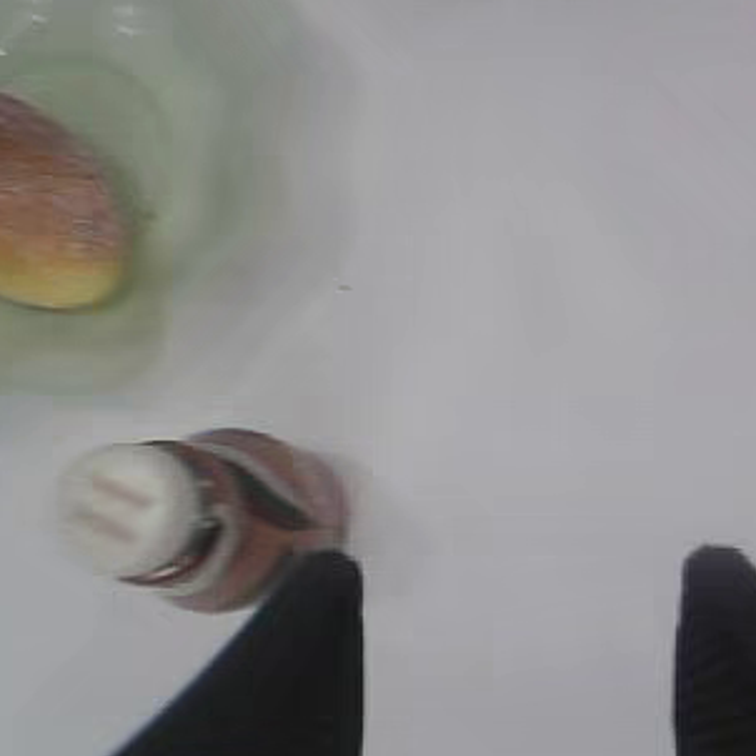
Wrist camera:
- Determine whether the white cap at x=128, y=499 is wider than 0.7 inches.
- Yes
